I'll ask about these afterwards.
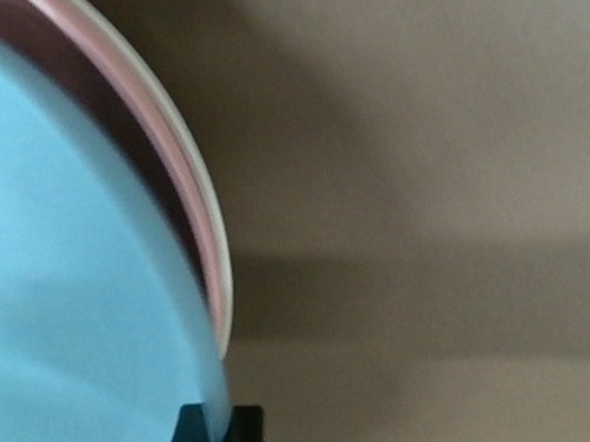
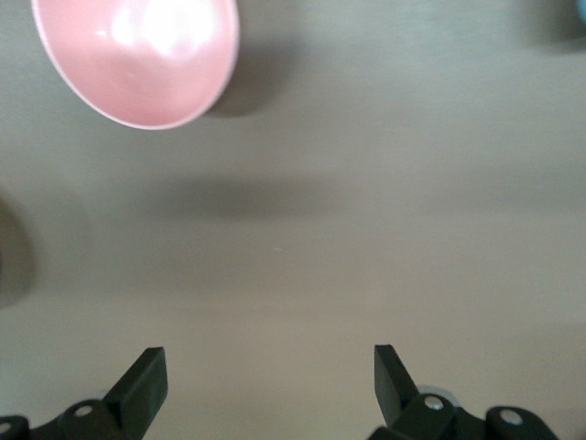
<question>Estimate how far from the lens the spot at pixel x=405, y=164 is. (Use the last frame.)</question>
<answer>31.5 cm</answer>
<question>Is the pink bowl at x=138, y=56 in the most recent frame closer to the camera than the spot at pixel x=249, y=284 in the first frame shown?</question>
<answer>No</answer>
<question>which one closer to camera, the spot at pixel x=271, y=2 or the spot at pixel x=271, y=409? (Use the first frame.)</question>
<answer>The spot at pixel x=271, y=2</answer>
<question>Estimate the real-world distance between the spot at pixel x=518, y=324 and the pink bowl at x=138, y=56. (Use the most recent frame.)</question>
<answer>45.0 cm</answer>
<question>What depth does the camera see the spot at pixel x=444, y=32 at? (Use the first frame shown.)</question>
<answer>16.9 cm</answer>
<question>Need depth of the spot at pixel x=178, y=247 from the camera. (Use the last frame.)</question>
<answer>37.6 cm</answer>
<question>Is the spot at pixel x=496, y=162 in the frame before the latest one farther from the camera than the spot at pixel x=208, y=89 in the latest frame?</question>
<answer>No</answer>
